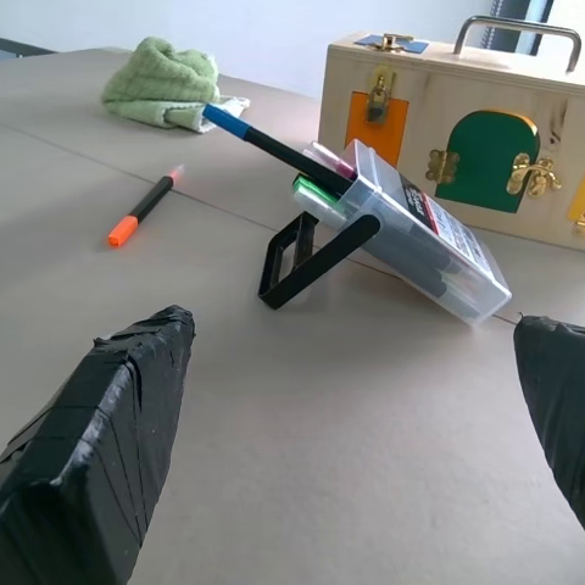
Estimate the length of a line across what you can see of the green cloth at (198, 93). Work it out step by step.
True span ≈ 15.4 cm
Edges: (119, 71), (244, 107)
Span in the image = sqrt((244 - 119)^2 + (107 - 71)^2) = 130 px
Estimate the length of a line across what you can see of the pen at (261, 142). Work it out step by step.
True span ≈ 9.7 cm
Edges: (204, 111), (346, 190)
Span in the image = sqrt((346 - 204)^2 + (190 - 111)^2) = 162 px
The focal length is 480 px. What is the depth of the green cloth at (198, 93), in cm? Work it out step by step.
Depth = focal length * true span / span in the image = 480 * 15.4 / 130 = 56.9 cm
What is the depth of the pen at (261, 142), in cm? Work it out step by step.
Depth = focal length * true span / span in the image = 480 * 9.7 / 162 = 28.7 cm
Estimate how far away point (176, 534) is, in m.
0.194
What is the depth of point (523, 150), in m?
0.389
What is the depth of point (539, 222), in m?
0.416
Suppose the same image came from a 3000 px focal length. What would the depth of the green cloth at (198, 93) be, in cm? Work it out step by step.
Depth = focal length * true span / span in the image = 3000 * 15.4 / 130 = 355.4 cm
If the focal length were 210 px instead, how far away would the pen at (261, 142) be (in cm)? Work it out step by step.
Depth = focal length * true span / span in the image = 210 * 9.7 / 162 = 12.6 cm
